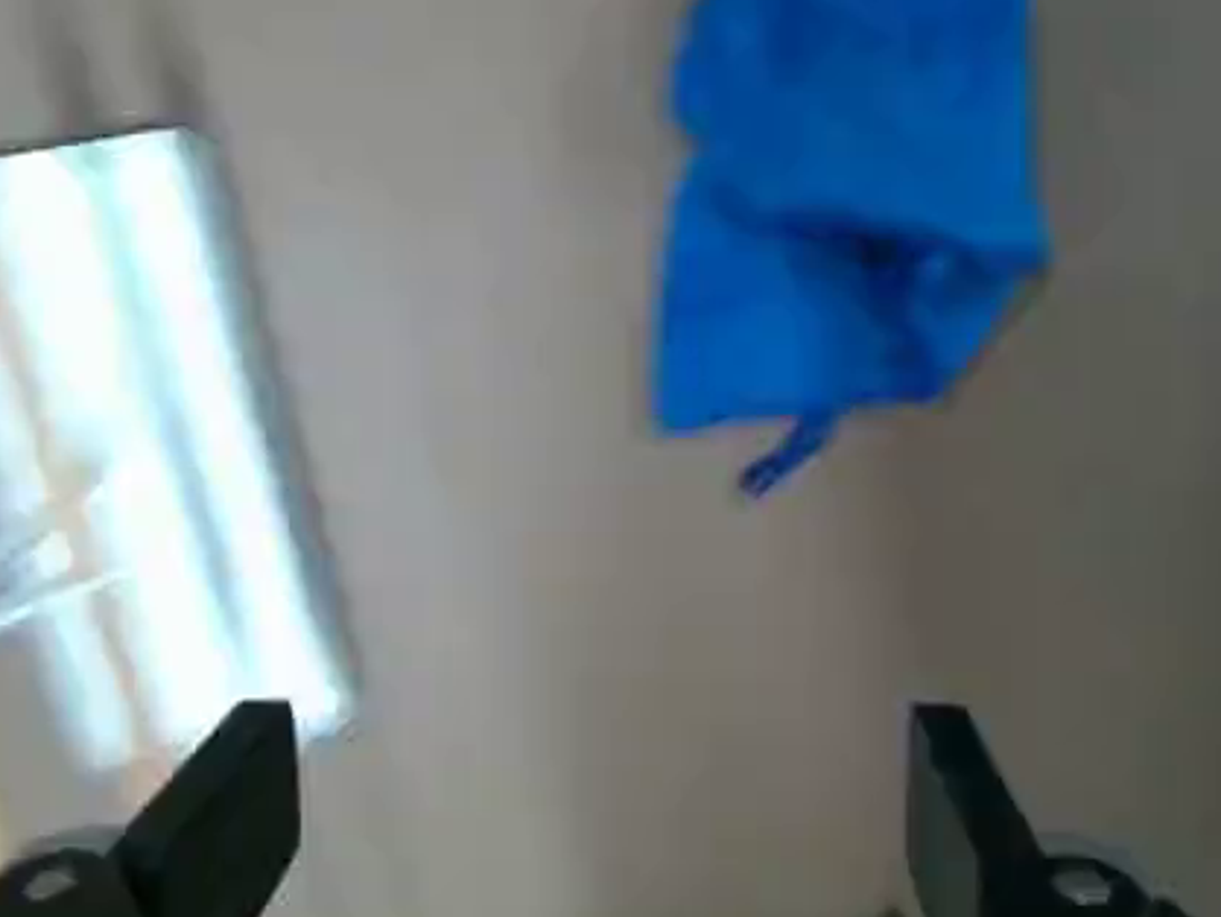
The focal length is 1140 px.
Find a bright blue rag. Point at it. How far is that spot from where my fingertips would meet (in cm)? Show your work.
Where the fingertips would meet: at (608, 728), depth ≈ 15.6 cm
Bright blue rag: at (860, 226), depth ≈ 38.8 cm
Ahead = object depth - fingertip depth = 38.8 - 15.6 = 23.2 cm
Right of the fingertips ≈ 7.4 cm
Down from the fingertips ≈ -9.7 cm
Total distance = sqrt(ahead^2 + right^2 + down^2) = sqrt(23.2^2 + 7.4^2 + (-9.7)^2) = 26.2 cm
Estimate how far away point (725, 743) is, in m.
0.45
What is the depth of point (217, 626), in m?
0.43
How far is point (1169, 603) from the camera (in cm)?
44.0
